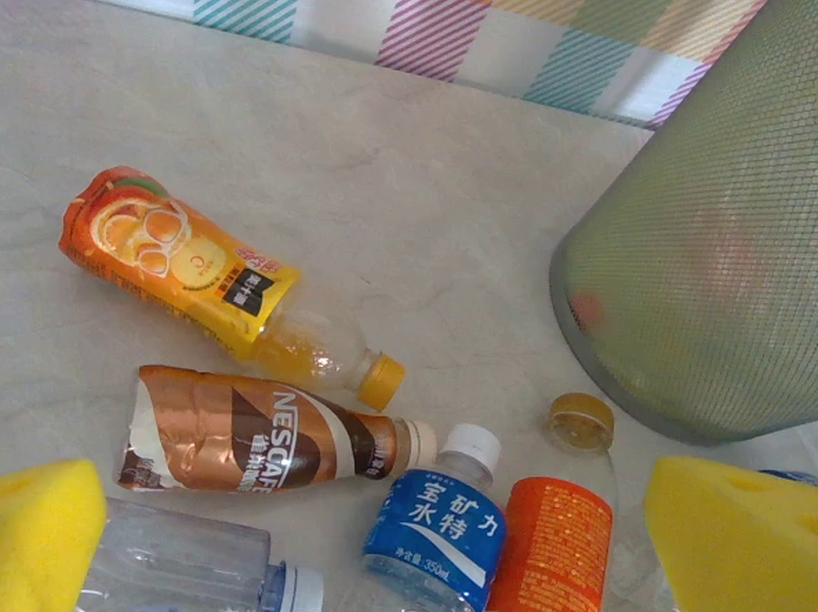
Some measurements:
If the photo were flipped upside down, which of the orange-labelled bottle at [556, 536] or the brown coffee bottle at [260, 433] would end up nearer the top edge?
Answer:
the orange-labelled bottle
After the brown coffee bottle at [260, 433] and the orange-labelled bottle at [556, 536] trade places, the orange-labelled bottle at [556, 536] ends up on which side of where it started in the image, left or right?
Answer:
left
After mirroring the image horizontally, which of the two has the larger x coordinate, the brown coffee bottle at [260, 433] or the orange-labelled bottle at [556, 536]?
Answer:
the brown coffee bottle
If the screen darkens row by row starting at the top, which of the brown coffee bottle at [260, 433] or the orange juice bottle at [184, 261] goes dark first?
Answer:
the orange juice bottle
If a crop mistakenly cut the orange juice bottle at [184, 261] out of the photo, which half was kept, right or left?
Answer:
right
